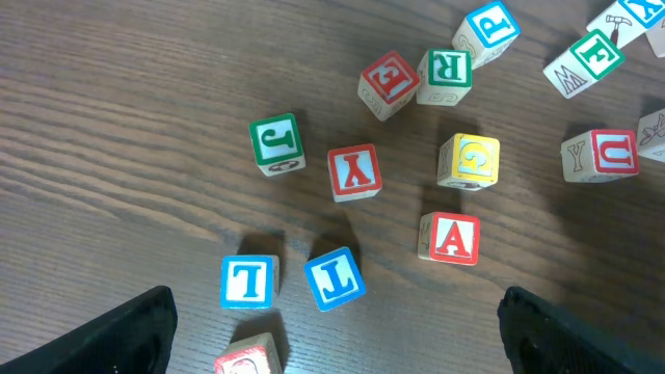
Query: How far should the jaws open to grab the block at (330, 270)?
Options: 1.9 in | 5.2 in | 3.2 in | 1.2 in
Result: 1.2 in
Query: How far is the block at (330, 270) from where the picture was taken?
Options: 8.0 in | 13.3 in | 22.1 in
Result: 8.0 in
